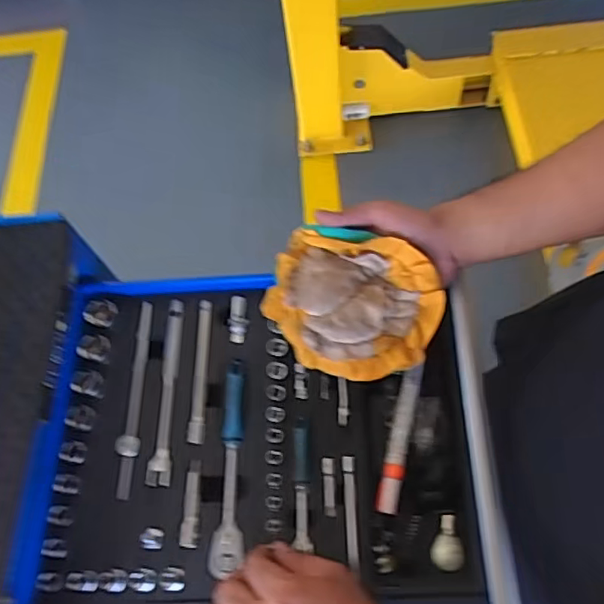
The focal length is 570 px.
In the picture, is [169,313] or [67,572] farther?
[169,313]

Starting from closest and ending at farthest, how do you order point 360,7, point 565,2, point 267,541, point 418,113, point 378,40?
point 267,541 → point 378,40 → point 418,113 → point 360,7 → point 565,2

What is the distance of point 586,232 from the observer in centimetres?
48.3

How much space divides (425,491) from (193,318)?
0.287m

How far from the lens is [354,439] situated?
1.738 feet

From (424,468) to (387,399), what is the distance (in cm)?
7.2

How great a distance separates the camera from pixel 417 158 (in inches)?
75.52

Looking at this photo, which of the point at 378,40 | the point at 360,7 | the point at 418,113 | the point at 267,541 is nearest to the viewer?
the point at 267,541

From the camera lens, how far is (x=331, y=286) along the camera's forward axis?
51.2 centimetres

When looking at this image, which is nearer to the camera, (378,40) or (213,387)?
(213,387)

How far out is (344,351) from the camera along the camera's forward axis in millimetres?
499

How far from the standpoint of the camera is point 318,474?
1.695 ft

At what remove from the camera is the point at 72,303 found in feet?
1.959

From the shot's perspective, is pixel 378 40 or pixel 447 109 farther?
pixel 447 109

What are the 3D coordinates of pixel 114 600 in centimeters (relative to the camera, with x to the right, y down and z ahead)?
(-15.8, 25.2, 49.6)

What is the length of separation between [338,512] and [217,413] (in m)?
0.144

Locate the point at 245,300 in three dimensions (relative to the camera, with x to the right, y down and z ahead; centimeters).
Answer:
(-5.9, -0.2, 59.3)

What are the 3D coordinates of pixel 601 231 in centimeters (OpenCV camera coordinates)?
(25.9, -6.1, 47.8)

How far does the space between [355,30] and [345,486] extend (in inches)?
57.27

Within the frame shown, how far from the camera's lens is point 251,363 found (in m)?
0.563

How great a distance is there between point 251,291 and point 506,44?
5.130ft

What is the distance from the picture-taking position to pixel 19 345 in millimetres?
517

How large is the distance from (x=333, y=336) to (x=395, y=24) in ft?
6.573
